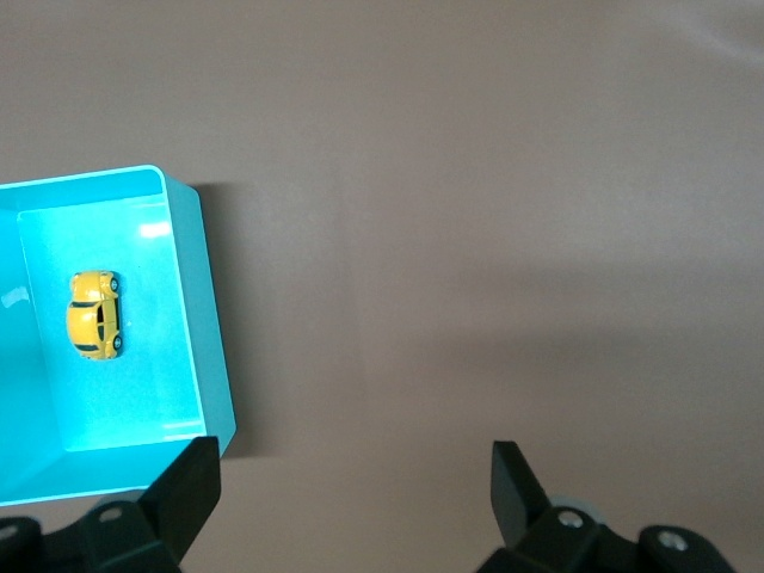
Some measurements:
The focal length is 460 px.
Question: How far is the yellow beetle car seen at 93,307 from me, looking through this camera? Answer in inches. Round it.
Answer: 20in

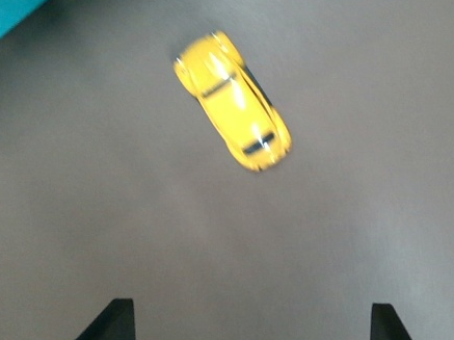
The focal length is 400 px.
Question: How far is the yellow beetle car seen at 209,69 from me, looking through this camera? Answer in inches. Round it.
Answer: 11in

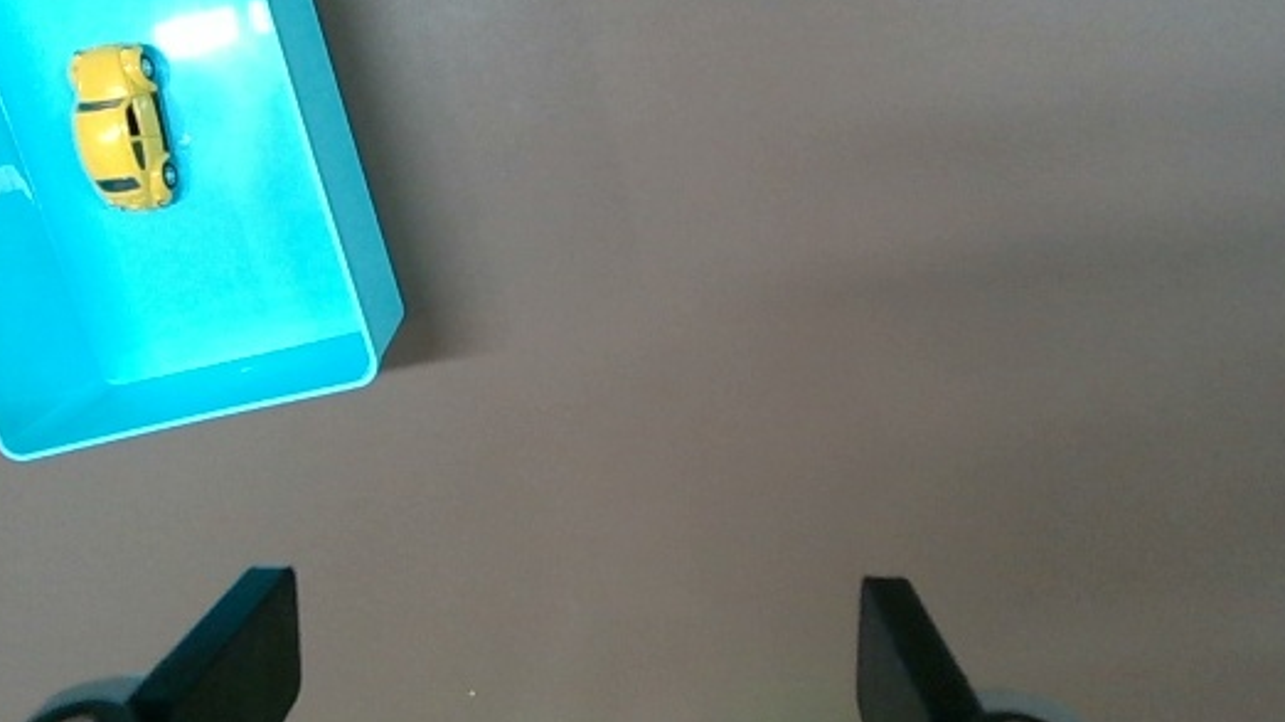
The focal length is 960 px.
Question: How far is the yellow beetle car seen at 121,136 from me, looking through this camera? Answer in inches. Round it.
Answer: 23in

